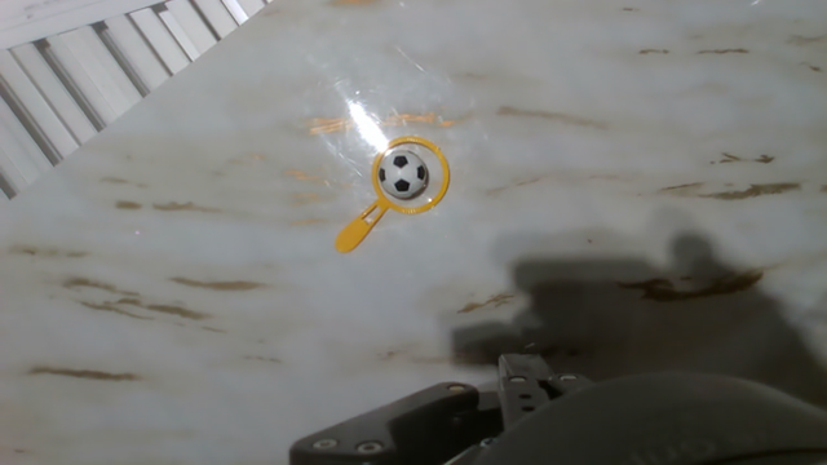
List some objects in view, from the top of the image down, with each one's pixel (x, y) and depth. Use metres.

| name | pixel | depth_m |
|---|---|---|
| small soccer ball | [402, 173] | 0.421 |
| yellow magnifying glass | [349, 238] | 0.458 |

